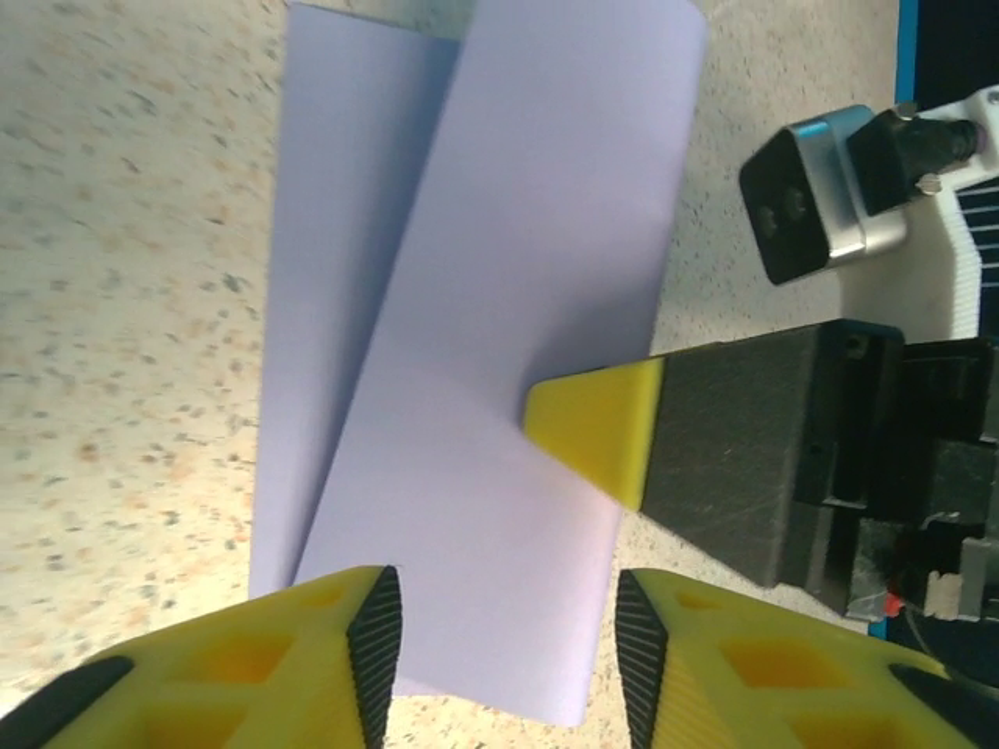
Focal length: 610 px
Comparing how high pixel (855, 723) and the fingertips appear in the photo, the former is lower.
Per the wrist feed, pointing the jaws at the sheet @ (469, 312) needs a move up.
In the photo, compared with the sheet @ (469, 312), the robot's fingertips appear lower.
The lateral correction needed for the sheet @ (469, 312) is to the left.
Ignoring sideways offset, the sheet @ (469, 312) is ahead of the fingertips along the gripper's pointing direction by 8.6 centimeters.
